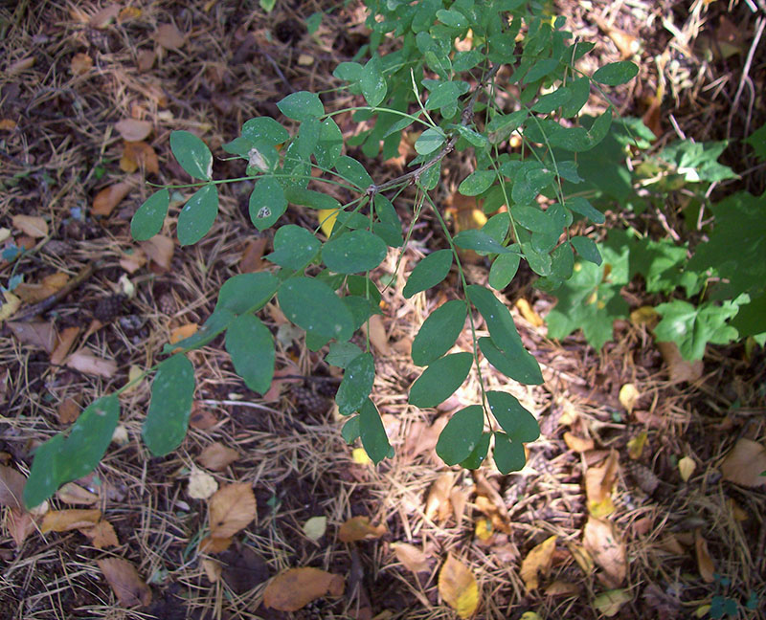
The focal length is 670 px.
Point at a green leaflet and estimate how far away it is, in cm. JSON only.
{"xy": [72, 451], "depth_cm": 20.6}
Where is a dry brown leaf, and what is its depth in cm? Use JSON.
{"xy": [301, 588], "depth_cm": 36.3}
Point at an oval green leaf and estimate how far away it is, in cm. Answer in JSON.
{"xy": [169, 406], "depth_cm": 20.8}
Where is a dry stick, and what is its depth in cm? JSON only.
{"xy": [60, 292], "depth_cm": 40.2}
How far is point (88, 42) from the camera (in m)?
0.461
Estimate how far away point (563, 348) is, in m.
0.449
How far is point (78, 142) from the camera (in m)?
0.439
